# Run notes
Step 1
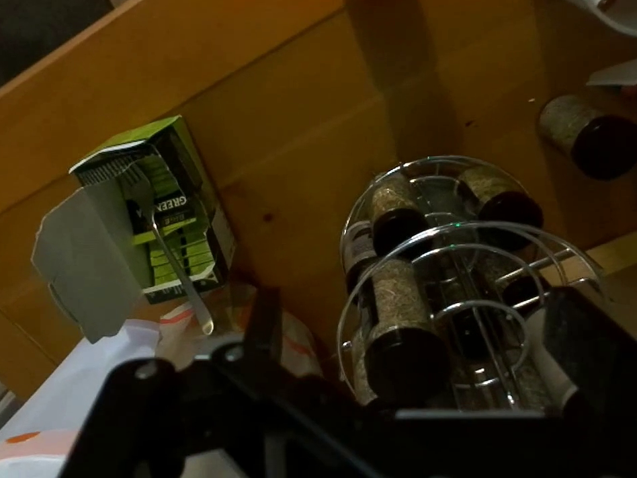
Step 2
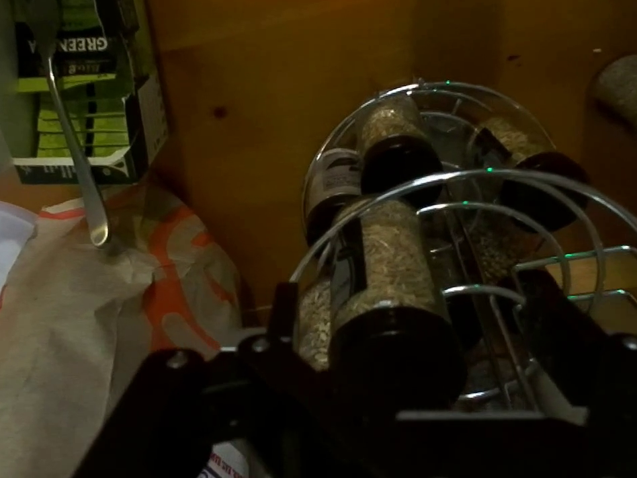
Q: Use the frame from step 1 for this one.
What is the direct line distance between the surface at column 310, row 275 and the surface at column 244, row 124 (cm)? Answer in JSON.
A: {"result_cm": 16.5}
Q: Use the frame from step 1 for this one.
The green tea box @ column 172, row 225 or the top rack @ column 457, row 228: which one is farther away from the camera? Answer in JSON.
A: {"result": "green tea box"}
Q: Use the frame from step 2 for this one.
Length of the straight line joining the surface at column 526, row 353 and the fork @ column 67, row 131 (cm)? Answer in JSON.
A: {"result_cm": 27.6}
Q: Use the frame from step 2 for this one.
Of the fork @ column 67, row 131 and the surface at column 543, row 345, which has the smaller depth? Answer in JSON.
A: {"result": "surface at column 543, row 345"}
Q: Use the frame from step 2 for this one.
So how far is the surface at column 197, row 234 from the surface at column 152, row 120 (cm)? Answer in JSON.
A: {"result_cm": 8.4}
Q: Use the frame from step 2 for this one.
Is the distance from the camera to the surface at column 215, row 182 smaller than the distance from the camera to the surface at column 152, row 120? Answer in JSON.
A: {"result": false}
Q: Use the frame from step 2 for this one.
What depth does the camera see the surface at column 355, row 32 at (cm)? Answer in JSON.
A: {"result_cm": 31.8}
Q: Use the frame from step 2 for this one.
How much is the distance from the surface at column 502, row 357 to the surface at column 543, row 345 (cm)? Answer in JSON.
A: {"result_cm": 11.7}
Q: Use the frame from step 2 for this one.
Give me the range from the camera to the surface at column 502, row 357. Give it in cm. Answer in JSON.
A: {"result_cm": 25.7}
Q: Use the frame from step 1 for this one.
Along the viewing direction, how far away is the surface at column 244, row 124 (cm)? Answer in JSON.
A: {"result_cm": 43.4}
